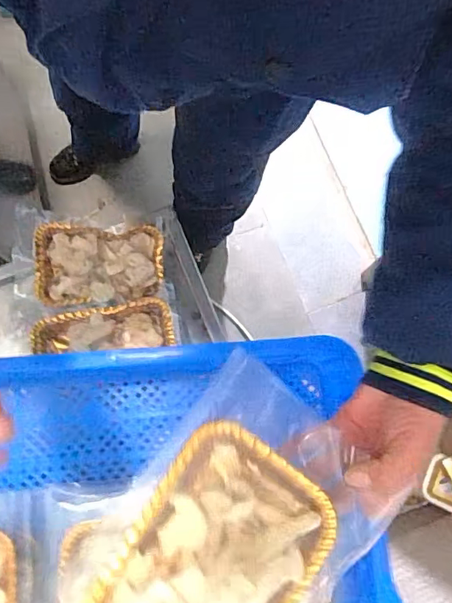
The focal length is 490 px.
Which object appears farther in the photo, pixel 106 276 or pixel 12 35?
pixel 12 35

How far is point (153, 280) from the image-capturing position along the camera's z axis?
0.71 meters

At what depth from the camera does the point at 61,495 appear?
1.685 feet

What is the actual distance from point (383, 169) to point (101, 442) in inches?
39.52

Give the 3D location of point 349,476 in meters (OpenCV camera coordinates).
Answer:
(0.085, 0.121, 0.334)

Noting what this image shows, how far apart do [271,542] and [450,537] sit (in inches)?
32.28

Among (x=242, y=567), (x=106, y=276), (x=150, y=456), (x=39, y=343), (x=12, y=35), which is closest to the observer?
(x=242, y=567)

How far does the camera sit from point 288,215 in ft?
4.15

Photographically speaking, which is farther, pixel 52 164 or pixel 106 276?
pixel 52 164

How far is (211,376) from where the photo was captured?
57.2 centimetres

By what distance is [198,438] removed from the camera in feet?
1.17

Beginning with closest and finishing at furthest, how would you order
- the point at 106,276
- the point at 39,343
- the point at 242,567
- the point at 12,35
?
the point at 242,567 < the point at 39,343 < the point at 106,276 < the point at 12,35

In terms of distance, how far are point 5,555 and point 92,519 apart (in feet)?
0.30

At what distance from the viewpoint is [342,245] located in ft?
4.19

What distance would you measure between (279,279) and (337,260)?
16.6 cm

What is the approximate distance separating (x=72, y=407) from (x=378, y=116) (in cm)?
105.0

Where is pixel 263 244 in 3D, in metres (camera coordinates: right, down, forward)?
(0.094, -0.144, 1.237)

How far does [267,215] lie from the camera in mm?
1249

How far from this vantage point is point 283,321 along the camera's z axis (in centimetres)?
120.2

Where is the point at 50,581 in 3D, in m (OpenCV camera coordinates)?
(-0.183, 0.293, 0.493)

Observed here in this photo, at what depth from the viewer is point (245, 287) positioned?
3.976ft

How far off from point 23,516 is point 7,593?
0.07 metres

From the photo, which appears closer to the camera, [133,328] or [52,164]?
[133,328]
